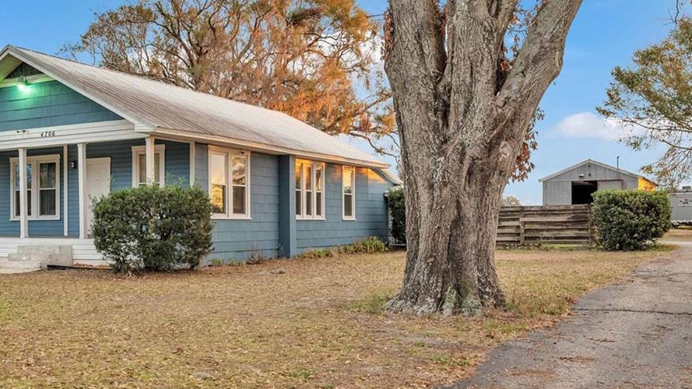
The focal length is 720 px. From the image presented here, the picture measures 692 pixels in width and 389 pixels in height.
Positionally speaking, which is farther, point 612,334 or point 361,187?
point 361,187

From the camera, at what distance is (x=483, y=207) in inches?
366

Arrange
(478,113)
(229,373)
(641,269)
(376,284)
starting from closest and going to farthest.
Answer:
(229,373)
(478,113)
(376,284)
(641,269)

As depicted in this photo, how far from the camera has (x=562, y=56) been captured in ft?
30.2

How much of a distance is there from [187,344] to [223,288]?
5.04 metres

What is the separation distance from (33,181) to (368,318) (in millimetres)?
13078

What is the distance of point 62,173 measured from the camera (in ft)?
59.5

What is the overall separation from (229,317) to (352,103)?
2827 cm

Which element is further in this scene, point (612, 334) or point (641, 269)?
point (641, 269)

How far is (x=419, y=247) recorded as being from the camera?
941 cm

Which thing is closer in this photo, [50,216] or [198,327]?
[198,327]

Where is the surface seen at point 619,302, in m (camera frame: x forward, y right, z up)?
(10.71, 3.81, -1.51)

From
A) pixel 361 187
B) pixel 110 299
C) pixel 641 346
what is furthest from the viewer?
pixel 361 187

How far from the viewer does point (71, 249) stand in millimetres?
15784

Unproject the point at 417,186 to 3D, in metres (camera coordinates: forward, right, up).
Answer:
(9.46, 0.90, 0.11)

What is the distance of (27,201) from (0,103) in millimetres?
2745

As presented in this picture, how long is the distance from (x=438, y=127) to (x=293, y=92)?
26247mm

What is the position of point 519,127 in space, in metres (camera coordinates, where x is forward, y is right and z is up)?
(9.22, 2.12, 0.83)

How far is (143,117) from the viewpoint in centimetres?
1443

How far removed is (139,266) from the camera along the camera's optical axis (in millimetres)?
14294

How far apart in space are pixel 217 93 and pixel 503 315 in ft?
89.3

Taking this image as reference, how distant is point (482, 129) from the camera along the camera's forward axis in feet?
29.5

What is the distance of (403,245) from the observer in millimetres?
24933
